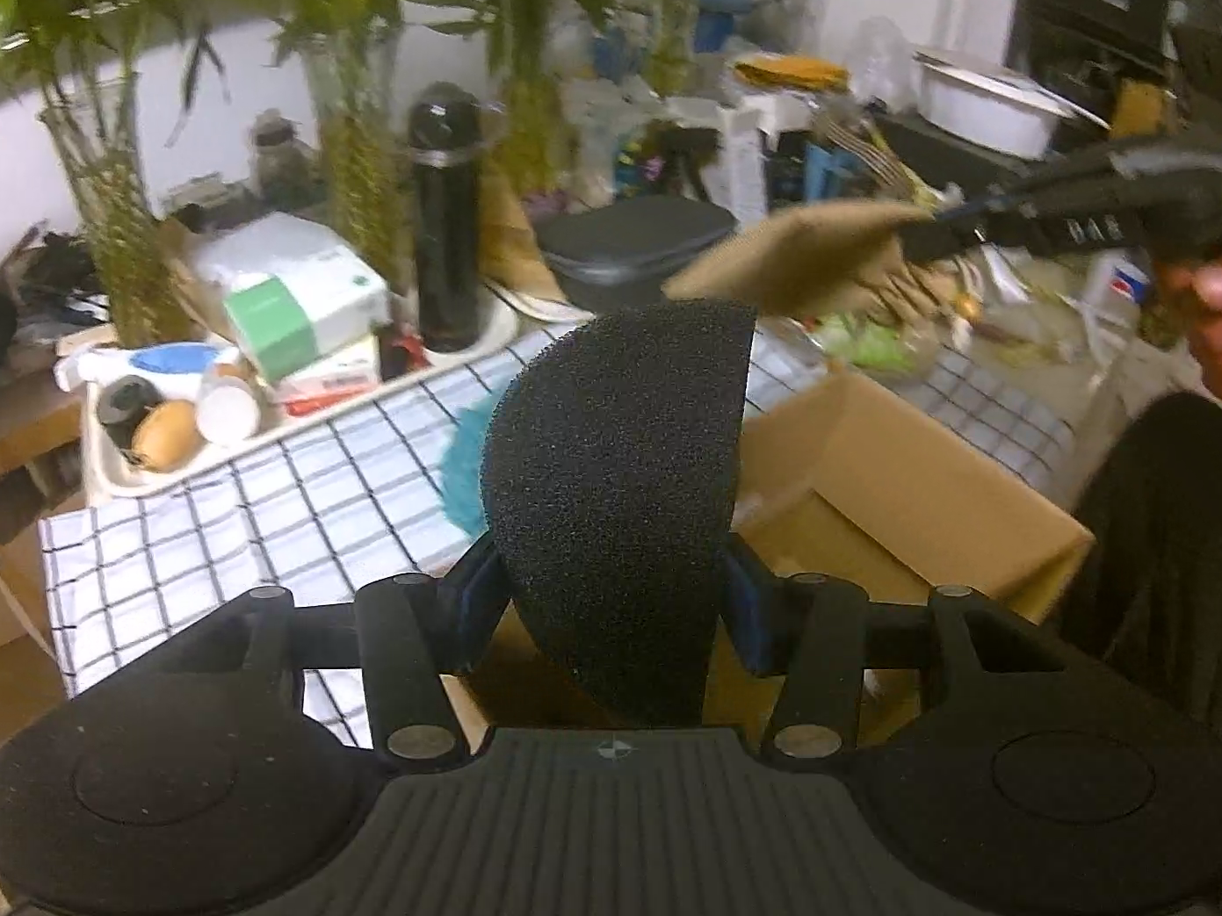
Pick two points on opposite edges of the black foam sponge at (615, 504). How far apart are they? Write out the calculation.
Physical size ≈ 5.4 cm
Edges: (481, 487), (729, 520)
Size in the image = √((729 - 481)² + (520 - 487)²) = 250 px
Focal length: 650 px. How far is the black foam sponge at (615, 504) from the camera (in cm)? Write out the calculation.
Depth = focal length · physical size / size in the image = 650 · 5.4 / 250 = 14.0 cm
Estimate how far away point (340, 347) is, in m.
0.541
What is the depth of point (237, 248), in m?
0.583
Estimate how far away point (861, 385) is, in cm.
33.8
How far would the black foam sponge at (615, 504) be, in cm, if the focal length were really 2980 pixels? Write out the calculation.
Depth = focal length · physical size / size in the image = 2980 · 5.4 / 250 = 64.4 cm
